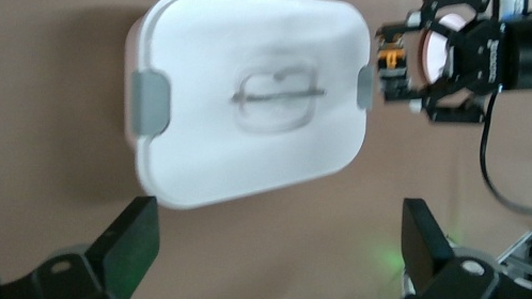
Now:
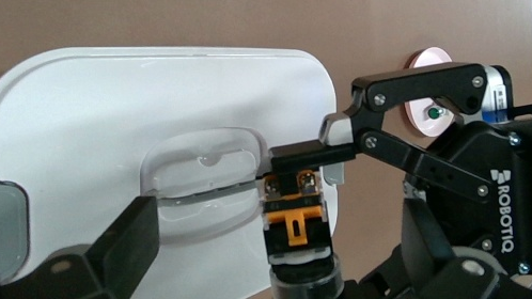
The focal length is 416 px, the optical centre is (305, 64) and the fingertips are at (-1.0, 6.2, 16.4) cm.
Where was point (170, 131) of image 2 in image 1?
[255, 53]
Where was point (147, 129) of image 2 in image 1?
[242, 49]
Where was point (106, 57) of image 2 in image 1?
out of view
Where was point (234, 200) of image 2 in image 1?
[293, 108]
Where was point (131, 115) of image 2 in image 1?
[233, 38]
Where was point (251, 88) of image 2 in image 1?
[310, 26]
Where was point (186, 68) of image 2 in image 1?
[269, 8]
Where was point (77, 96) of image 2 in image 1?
[201, 20]
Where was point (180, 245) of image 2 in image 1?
[256, 133]
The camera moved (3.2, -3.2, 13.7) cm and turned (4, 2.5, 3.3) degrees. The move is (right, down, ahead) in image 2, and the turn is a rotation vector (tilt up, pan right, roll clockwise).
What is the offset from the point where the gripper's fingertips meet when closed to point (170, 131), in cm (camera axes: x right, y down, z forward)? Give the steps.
Match in image 1: (255, 53)
Lens distortion: small
Corrected for the turn = (255, 53) rotated by (-4, -2.5, -3.3) degrees = (237, 86)
Shift in x = 237 - 170 = 67 px
Pixels from centre = 237 - 305 = -68 px
Depth = (focal length × move right - pixels from centre × move ahead) / shift = (416 × 3.2 - (-68) × 13.7) / 67 = (1331.2 - (-931.6)) / 67 = 2262.8 / 67 = 33.8 cm
Right of the camera = (x - centre x) × depth / focal length = (170 - 305) × 33.8 / 416 = -11.0 cm
Down from the camera = (y - centre y) × depth / focal length = (131 - 64) × 33.8 / 416 = 5.4 cm
From the fingertips = (right, down, depth) - fingertips = (-11.0, 5.4, 33.8) - (-1.0, 6.2, 16.4) = (-10.0, -0.8, 17.4) cm
Between the fingers? no
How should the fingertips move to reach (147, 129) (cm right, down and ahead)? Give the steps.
Match in image 1: (242, 49)
Lens distortion: small
Corrected for the turn = (242, 49) rotated by (-4, -2.5, -3.3) degrees = (223, 82)
Shift in x = 223 - 147 = 76 px
Pixels from centre = 223 - 305 = -82 px
Depth = (focal length × move right - pixels from centre × move ahead) / shift = (416 × 3.2 - (-82) × 13.7) / 76 = (1331.2 - (-1123.4)) / 76 = 2454.6 / 76 = 32.3 cm
Right of the camera = (x - centre x) × depth / focal length = (147 - 305) × 32.3 / 416 = -12.3 cm
Down from the camera = (y - centre y) × depth / focal length = (129 - 64) × 32.3 / 416 = 5.0 cm
From the fingertips = (right, down, depth) - fingertips = (-12.3, 5.0, 32.3) - (-1.0, 6.2, 16.4) = (-11.3, -1.2, 15.9) cm
Between the fingers? no
